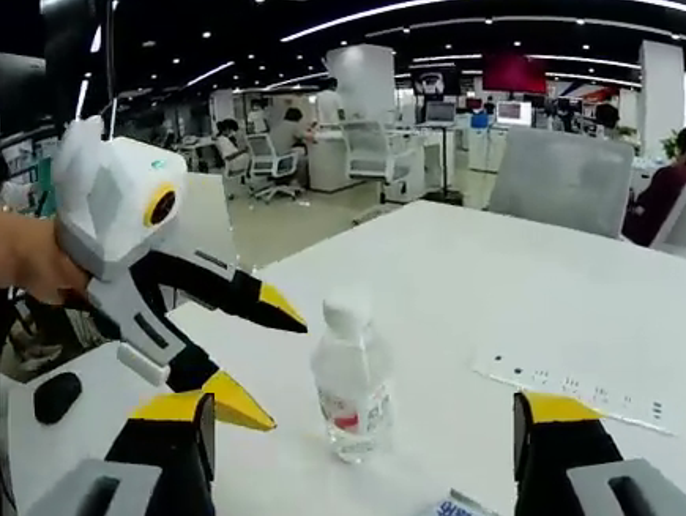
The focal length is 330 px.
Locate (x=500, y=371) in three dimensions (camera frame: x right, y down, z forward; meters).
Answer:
(0.195, 0.144, 0.367)

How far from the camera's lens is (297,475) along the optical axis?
0.269 meters

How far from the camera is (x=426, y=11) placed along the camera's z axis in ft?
12.621

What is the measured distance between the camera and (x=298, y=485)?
260 millimetres

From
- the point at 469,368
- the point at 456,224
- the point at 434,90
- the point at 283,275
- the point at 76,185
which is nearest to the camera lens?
the point at 76,185

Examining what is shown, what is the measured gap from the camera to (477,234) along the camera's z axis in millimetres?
772

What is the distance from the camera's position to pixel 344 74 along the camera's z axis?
4.773 metres

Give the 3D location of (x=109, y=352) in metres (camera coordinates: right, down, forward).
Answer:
(-0.386, 0.158, 0.435)

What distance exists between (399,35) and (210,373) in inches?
238.58

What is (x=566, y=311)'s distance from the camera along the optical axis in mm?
451

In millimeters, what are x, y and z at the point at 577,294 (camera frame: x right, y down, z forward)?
(419, 69, 488)

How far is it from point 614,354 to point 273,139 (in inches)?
165.42

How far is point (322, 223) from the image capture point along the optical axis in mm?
3204

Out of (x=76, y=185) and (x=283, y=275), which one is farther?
(x=283, y=275)

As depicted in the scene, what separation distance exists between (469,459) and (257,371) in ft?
0.914

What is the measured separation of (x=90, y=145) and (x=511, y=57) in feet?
10.996

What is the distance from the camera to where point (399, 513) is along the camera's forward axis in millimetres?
224

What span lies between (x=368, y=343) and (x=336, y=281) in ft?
1.251

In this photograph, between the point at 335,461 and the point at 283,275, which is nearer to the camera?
the point at 335,461

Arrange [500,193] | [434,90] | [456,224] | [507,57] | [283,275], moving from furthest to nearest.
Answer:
1. [434,90]
2. [507,57]
3. [500,193]
4. [456,224]
5. [283,275]

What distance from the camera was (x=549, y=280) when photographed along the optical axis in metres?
0.548

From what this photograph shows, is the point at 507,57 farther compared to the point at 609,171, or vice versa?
the point at 507,57

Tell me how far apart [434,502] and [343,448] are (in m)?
0.099
